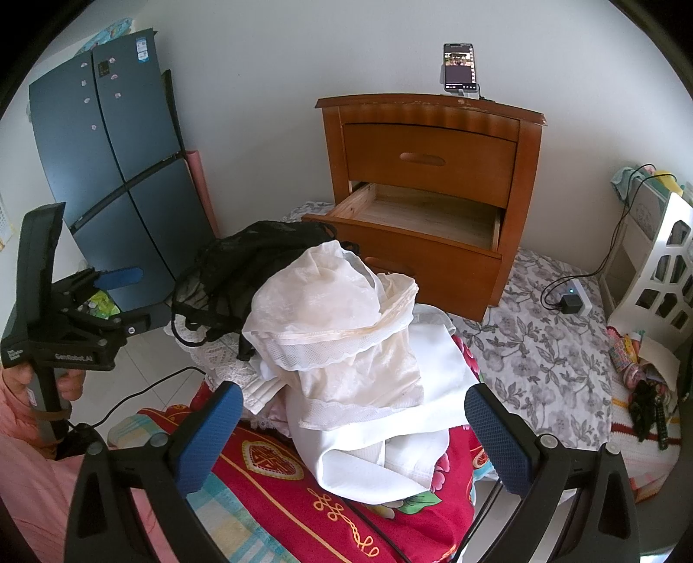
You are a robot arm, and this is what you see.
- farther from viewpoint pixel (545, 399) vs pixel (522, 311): pixel (522, 311)
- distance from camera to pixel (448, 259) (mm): 412
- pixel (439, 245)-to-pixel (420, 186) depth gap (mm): 132
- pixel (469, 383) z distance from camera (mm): 223
